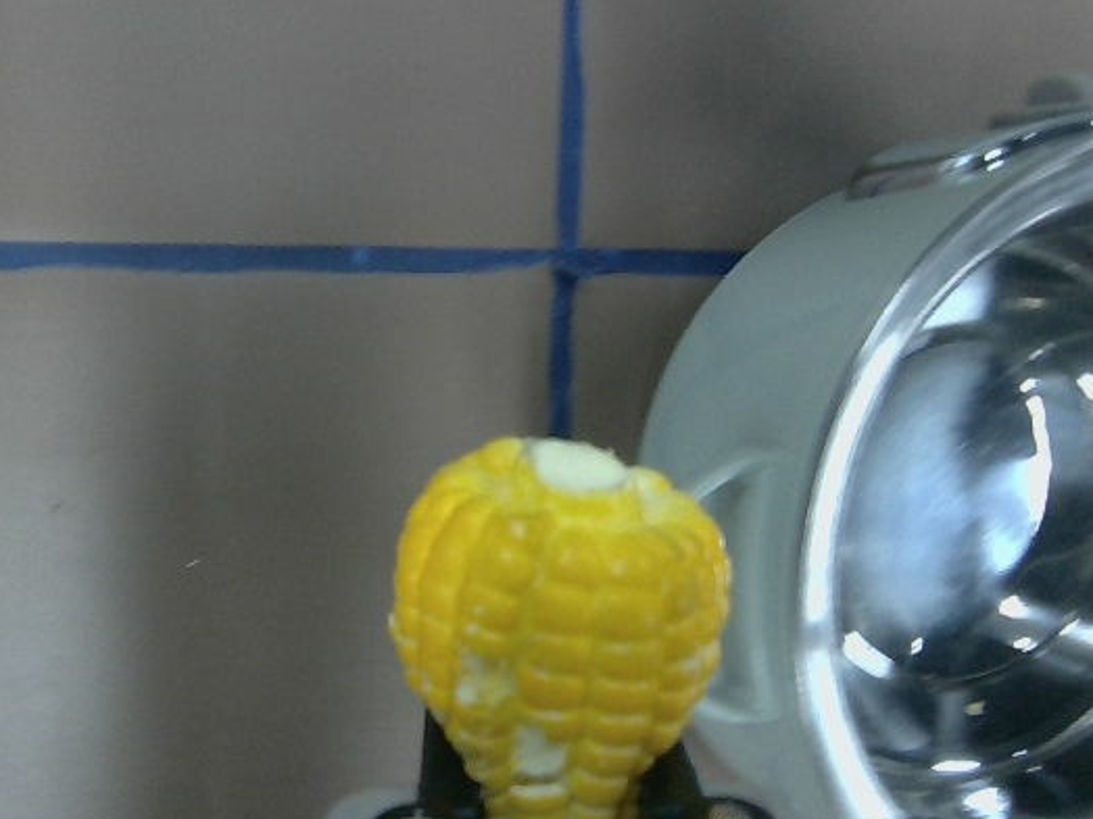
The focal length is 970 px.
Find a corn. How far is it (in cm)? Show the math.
Location: (555, 624)
Opposite edges: (399, 653), (704, 688)
Size in the image = sqrt((704 - 399)^2 + (688 - 653)^2) = 307 px
Actual size: about 4.2 cm
Distance from the camera = focal length * actual size / size in the image = 970 * 4.2 / 307 = 13.3 cm
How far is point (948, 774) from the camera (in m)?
0.348
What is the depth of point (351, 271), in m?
0.355
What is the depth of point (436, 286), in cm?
36.1
